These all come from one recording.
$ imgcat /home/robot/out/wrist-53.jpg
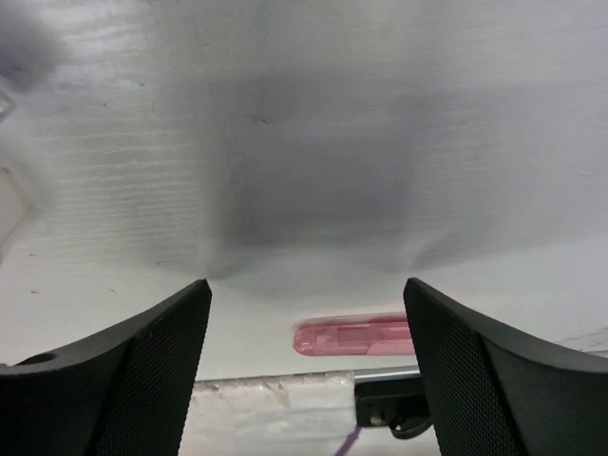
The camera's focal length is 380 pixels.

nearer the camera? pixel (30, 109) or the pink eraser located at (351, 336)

Pixel (30, 109) is in front.

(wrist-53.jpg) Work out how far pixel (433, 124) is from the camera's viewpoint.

About 0.105m.

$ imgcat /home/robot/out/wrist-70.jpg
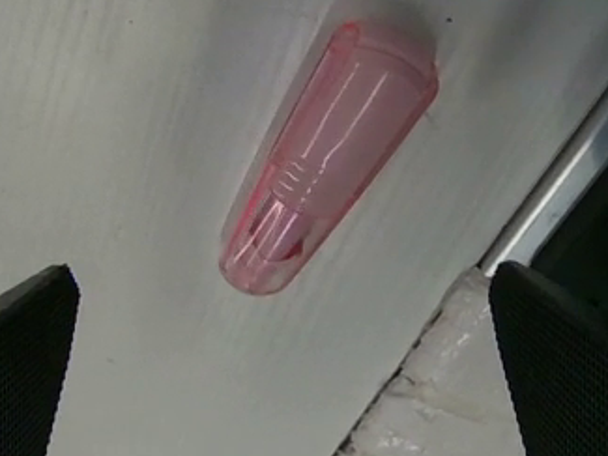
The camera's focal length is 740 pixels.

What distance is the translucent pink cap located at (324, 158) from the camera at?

Depth: 0.176m.

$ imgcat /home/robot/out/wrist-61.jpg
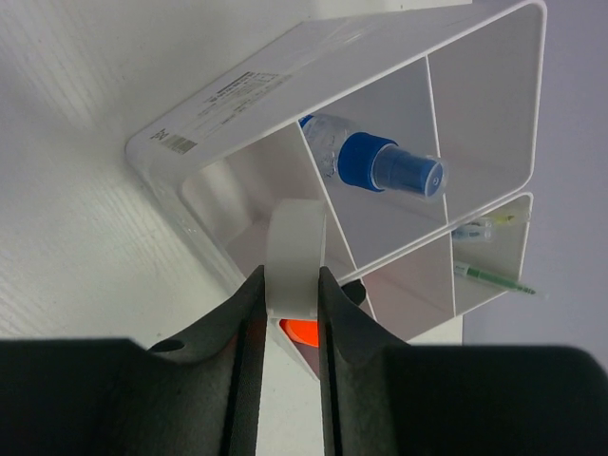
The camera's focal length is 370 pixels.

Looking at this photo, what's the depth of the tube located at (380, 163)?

I'd say 0.144m.

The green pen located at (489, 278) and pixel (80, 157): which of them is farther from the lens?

The more distant is the green pen located at (489, 278).

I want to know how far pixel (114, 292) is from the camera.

Roughly 0.209m from the viewpoint.

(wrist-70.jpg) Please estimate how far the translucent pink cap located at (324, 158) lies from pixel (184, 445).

About 0.143m apart.

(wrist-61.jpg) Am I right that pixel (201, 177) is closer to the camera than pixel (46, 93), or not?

Nope.

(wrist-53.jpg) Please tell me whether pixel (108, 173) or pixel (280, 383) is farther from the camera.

Pixel (280, 383) is the farther one.

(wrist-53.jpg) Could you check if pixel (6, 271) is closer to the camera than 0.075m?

Nope.

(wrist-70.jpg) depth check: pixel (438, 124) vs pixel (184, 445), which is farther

Farther: pixel (184, 445)

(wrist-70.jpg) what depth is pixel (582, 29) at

Maybe 0.163m.

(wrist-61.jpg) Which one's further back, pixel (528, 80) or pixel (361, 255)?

Looks like pixel (361, 255).

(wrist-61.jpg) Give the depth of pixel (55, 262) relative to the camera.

Pixel (55, 262) sits about 0.183m away.

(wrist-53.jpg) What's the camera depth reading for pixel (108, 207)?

0.124m.

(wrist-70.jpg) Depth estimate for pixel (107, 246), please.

Roughly 0.213m from the viewpoint.

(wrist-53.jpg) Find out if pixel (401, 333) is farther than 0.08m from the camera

Yep.

